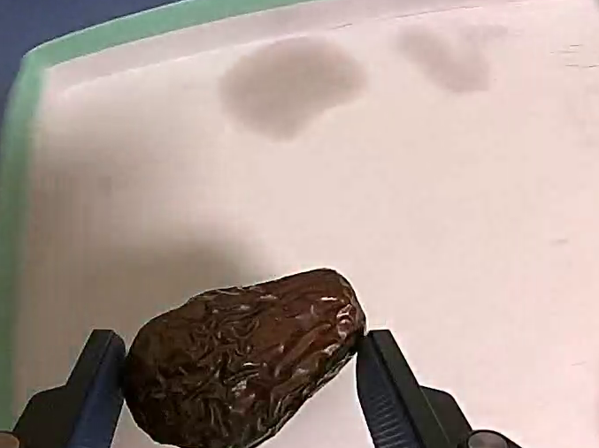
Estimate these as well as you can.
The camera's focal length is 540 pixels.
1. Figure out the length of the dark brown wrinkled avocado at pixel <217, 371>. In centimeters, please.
4.9 centimetres
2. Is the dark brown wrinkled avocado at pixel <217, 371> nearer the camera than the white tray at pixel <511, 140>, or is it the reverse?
the dark brown wrinkled avocado
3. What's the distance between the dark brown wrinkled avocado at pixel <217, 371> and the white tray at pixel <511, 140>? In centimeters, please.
15.1 centimetres
